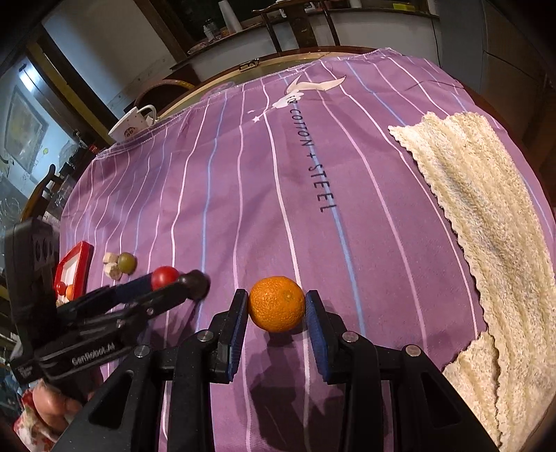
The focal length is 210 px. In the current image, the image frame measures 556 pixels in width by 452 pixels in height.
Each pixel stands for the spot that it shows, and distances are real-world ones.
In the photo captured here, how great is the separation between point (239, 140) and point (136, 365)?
0.274 meters

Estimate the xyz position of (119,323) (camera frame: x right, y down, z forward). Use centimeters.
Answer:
(-9.5, 5.1, 9.8)

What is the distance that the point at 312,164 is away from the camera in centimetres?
19.7

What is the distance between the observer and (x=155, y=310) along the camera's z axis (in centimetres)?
13.4

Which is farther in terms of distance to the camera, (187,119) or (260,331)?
(187,119)

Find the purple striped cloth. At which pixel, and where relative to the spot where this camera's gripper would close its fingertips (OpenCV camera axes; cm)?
(263,194), offset (-1.1, -7.9, 6.9)

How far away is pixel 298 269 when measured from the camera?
159 millimetres

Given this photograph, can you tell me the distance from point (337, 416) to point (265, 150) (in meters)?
0.255

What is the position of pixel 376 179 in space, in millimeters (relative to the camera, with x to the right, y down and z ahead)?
(90, -53, 169)

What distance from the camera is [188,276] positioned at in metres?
0.168

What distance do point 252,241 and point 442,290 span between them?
15.8cm

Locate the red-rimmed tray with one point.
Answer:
(74, 269)

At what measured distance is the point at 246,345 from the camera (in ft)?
0.475

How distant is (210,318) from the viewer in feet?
0.538

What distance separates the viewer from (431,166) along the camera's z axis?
152 mm

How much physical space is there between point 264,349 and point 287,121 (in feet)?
0.811

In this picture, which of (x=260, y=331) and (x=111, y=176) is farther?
(x=111, y=176)

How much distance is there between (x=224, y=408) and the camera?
124mm

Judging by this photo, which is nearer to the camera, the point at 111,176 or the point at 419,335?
the point at 419,335

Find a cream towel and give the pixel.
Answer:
(487,222)
